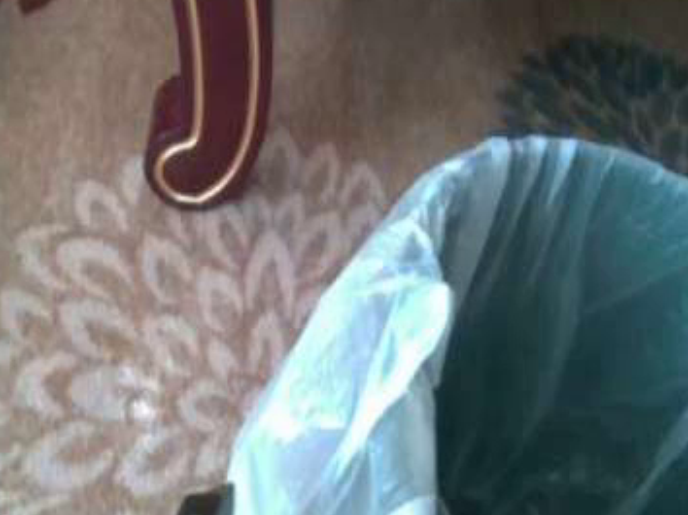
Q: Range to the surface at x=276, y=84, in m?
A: Approximately 0.674 meters.
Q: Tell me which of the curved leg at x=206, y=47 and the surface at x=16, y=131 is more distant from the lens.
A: Looks like the surface at x=16, y=131.
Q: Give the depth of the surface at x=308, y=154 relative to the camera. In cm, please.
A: 64.2 centimeters, roughly.
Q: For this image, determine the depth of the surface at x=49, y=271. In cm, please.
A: Roughly 52.3 centimeters.
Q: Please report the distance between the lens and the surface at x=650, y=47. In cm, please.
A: About 83.8 centimeters from the camera.
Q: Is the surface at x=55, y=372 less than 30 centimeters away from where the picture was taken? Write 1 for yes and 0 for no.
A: 0
